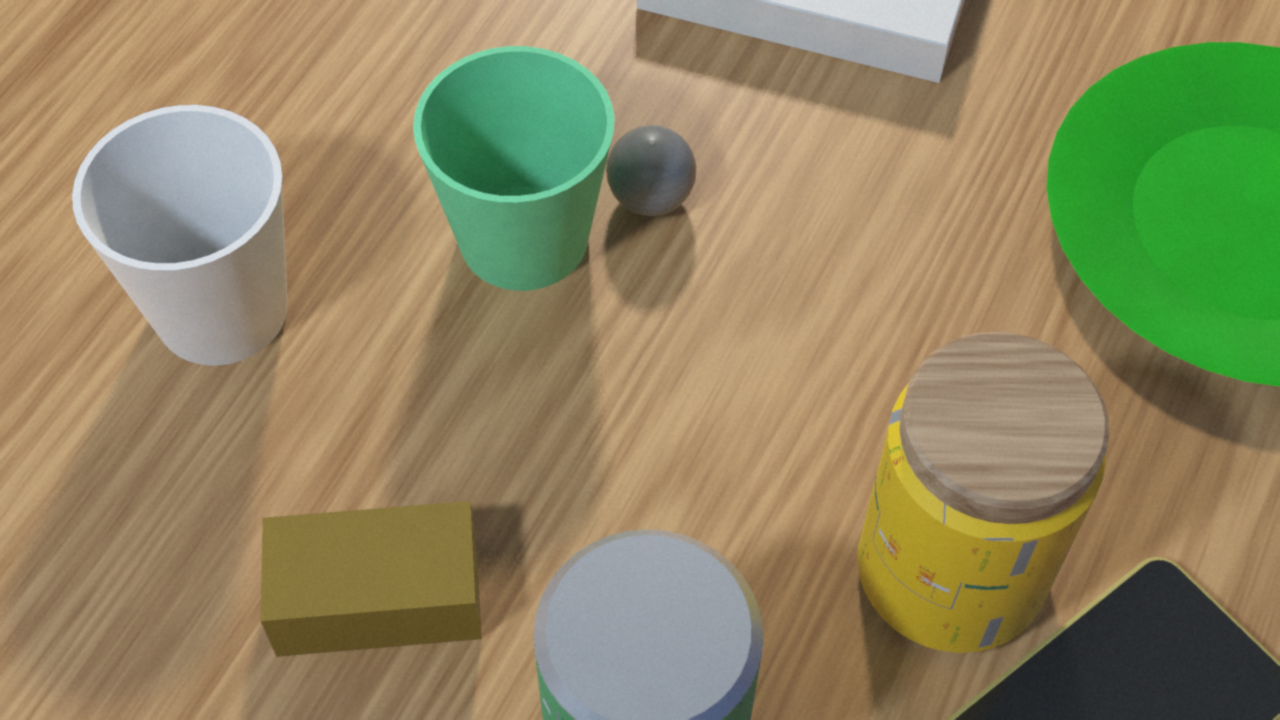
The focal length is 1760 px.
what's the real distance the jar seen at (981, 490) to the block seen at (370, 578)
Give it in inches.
9.0 inches
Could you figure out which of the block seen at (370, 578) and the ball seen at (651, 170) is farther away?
the ball
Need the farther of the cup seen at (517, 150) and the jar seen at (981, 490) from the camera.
the cup
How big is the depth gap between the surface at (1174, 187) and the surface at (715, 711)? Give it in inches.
9.5 inches
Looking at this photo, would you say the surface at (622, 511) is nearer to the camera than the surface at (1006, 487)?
no
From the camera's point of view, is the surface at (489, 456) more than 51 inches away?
no
